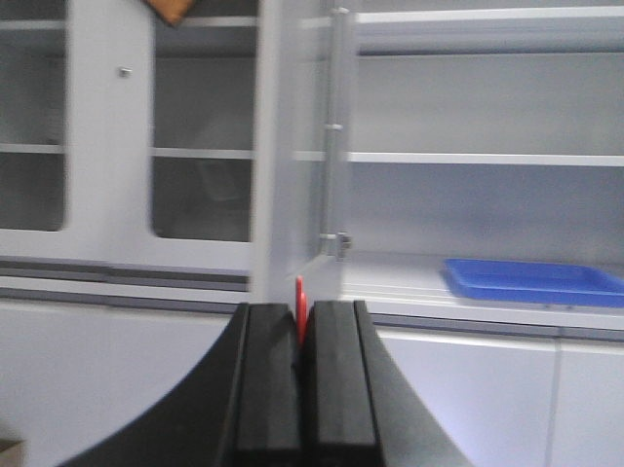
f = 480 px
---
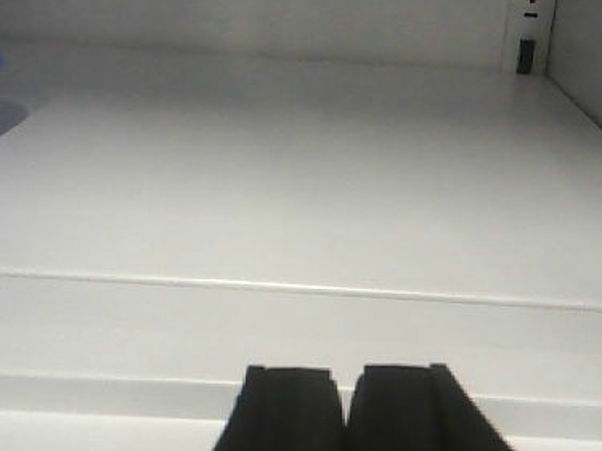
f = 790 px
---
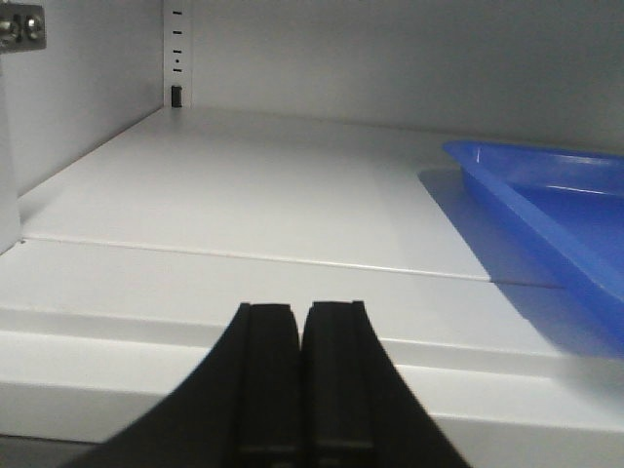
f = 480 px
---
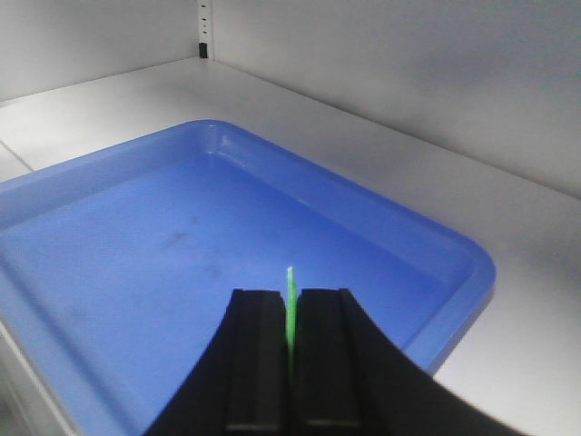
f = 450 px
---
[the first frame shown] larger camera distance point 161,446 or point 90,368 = Point 90,368
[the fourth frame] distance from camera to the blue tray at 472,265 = 30.3 centimetres
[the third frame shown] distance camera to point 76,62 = 31.6 centimetres
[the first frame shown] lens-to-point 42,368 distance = 104.3 centimetres
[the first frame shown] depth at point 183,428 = 6.8 centimetres
